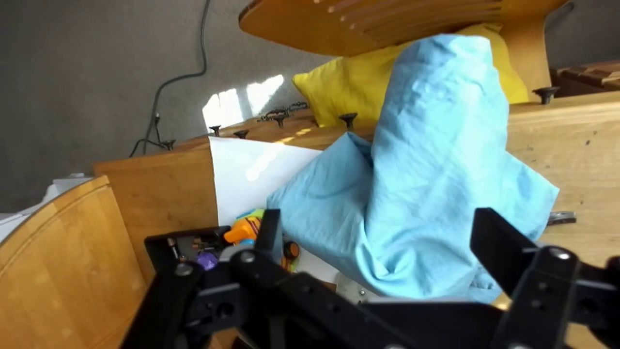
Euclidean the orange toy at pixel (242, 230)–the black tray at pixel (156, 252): 0.213 metres
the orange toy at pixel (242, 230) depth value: 0.525 metres
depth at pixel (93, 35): 1.559 metres
